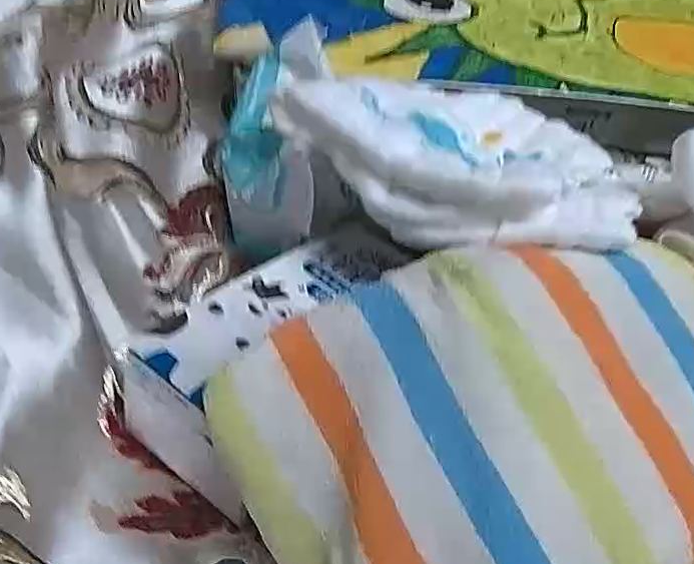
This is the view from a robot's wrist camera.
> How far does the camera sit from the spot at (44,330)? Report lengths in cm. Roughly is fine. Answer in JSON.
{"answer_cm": 22}
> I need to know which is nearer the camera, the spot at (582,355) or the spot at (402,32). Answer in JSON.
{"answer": "spot at (582,355)"}
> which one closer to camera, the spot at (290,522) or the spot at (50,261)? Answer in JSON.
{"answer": "spot at (290,522)"}
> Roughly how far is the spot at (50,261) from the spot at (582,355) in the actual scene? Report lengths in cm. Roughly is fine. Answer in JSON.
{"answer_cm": 17}
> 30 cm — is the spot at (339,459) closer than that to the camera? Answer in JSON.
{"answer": true}
